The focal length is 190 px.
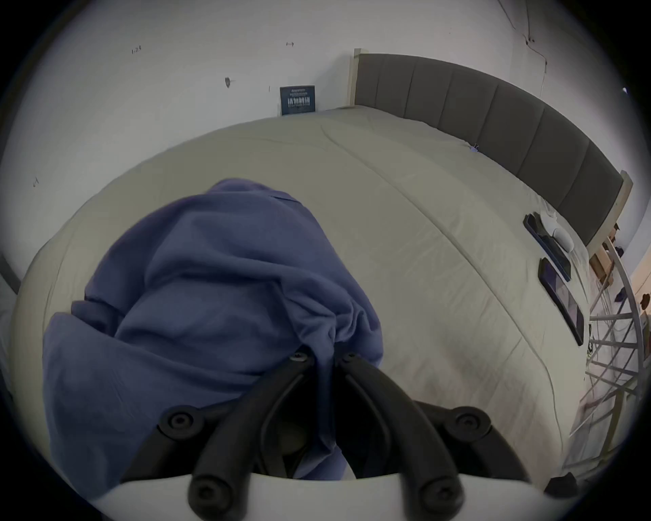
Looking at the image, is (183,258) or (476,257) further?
(476,257)

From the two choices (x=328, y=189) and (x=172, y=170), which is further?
(x=172, y=170)

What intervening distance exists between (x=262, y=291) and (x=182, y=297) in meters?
0.06

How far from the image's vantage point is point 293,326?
0.10m

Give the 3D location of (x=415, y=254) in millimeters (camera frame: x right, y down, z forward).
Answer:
(84, -7, 169)

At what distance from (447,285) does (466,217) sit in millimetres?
134

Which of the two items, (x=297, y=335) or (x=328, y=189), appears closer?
(x=297, y=335)

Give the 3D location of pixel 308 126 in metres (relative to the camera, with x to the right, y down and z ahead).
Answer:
(-0.047, -0.357, 0.428)

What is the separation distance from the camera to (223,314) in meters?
0.10

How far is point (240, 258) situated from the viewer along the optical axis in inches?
4.26

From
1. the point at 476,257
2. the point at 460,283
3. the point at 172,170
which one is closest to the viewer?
the point at 460,283

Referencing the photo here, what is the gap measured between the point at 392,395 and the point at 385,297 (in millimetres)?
88

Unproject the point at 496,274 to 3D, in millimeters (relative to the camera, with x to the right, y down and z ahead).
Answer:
(191, 15, 160)

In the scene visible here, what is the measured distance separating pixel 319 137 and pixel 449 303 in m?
0.39

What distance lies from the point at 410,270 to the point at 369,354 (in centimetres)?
8.9

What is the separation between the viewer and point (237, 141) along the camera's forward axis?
37.1 cm

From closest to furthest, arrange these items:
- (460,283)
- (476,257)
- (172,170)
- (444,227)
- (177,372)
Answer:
(177,372), (460,283), (476,257), (444,227), (172,170)

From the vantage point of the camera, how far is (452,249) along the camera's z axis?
0.579 feet

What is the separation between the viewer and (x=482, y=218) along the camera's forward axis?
220 mm

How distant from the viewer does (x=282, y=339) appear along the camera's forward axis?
10.0 cm

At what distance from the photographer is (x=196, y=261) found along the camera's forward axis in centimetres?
10.5

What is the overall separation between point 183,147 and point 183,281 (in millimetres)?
586

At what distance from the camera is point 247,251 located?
0.11 meters
